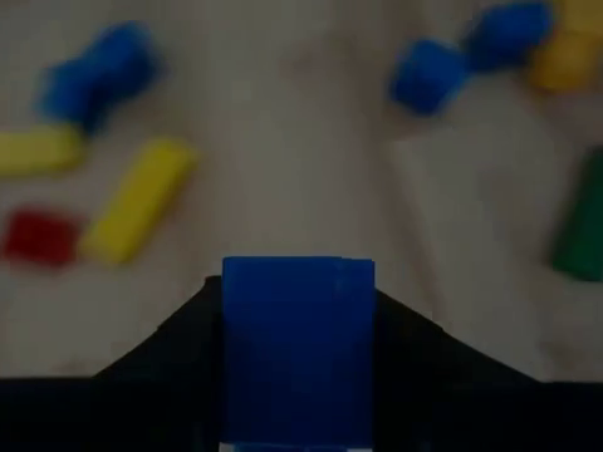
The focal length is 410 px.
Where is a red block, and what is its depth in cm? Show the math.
Position in the image: (40, 239)
Endpoints: (35, 263), (44, 209)
Size in the image = sqrt((44 - 35)**2 + (263 - 209)**2) = 55 px
Physical size ~ 2.9 cm
Distance = focal length * physical size / size in the image = 410 * 2.9 / 55 = 21.6 cm
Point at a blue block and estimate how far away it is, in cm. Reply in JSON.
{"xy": [297, 299], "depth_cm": 8.2}
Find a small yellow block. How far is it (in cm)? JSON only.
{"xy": [565, 62], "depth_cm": 22.1}
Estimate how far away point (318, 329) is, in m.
0.08
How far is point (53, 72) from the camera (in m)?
0.23
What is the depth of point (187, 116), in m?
0.25
